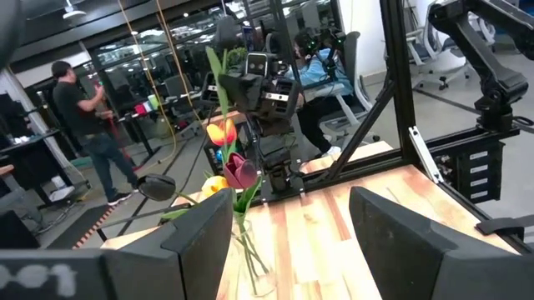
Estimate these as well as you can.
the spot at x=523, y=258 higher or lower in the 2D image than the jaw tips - lower
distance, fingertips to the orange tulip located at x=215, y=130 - 15.0 in
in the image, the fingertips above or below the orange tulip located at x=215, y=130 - below
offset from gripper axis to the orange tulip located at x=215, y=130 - left by 4.1 in; down by 2.7 in
